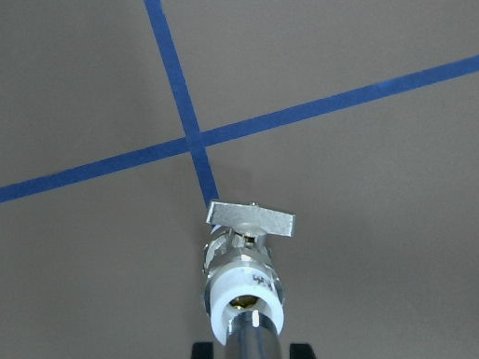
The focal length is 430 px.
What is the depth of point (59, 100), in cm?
27.5
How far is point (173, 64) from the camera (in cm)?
27.2
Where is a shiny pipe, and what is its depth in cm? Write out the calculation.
Location: (250, 338)
Endpoints: (227, 334), (277, 334)
Span in the image = 277 - 227 = 50 px
Real span ≈ 2.0 cm
Distance from the camera = focal length * real span / span in the image = 430 * 2.0 / 50 = 17.2 cm
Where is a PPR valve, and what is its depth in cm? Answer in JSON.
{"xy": [242, 281], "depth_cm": 20.0}
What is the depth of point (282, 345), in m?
0.300
